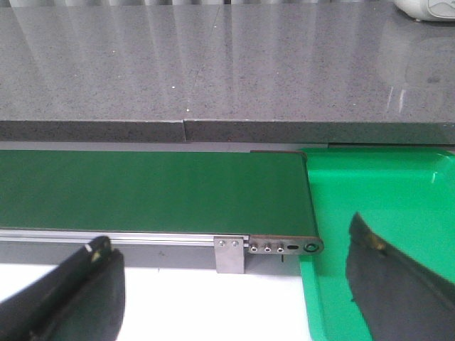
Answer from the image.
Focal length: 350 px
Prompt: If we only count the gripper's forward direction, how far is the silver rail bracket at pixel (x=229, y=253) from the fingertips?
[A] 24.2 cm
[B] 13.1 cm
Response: A

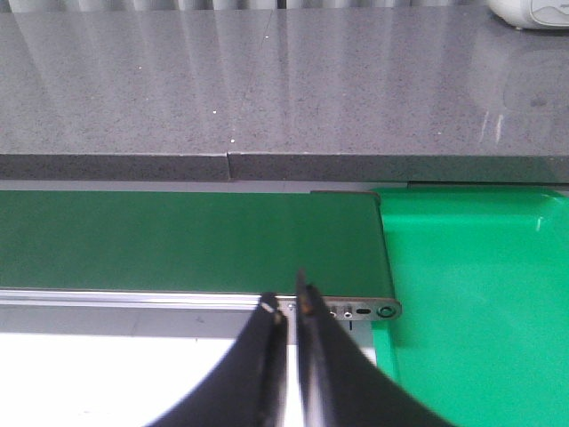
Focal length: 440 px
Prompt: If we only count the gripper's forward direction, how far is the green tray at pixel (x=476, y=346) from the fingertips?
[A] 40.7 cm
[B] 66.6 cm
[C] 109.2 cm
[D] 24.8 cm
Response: D

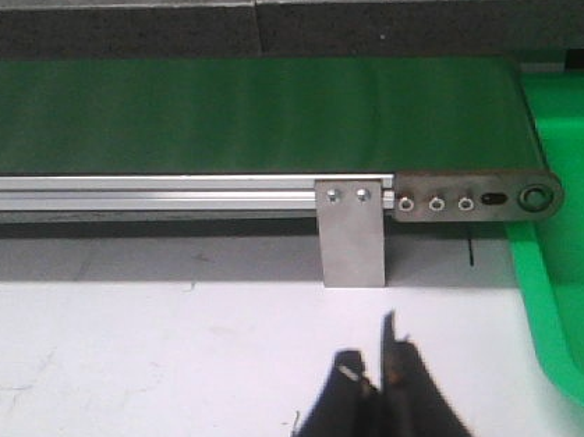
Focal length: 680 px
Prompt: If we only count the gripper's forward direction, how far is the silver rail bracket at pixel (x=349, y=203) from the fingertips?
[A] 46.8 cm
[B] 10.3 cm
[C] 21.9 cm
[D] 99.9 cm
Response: C

